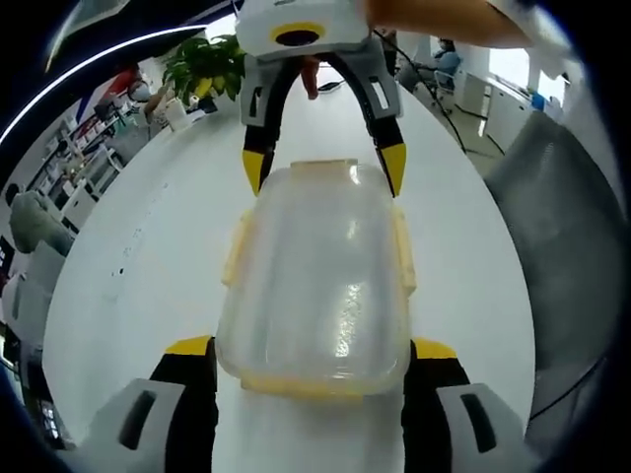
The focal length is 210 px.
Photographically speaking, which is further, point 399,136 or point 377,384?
point 399,136

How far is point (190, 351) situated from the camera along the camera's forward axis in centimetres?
8.1

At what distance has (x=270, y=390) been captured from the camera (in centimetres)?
8.3

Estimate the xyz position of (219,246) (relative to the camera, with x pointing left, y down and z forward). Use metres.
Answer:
(0.112, 0.003, 0.235)

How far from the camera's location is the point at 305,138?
35.3cm

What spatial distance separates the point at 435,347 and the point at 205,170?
42.8 cm

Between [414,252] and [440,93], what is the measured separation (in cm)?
366.8

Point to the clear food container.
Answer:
(315, 281)

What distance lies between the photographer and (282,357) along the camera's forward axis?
0.10 m

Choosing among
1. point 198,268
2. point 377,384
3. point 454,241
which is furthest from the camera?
point 198,268

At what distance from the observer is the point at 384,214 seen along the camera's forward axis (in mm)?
137

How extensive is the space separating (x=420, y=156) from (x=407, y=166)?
44 millimetres

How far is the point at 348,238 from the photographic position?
0.13 meters

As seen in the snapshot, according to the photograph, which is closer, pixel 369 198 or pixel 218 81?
pixel 369 198

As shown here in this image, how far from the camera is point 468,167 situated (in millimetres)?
257

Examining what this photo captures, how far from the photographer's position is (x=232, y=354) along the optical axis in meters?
0.10

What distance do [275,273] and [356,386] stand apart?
80 millimetres

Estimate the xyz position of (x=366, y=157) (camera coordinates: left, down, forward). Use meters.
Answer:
(-0.082, -0.133, 0.293)

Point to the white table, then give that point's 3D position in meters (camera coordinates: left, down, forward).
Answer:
(148, 267), at (0.242, 0.034, 0.236)
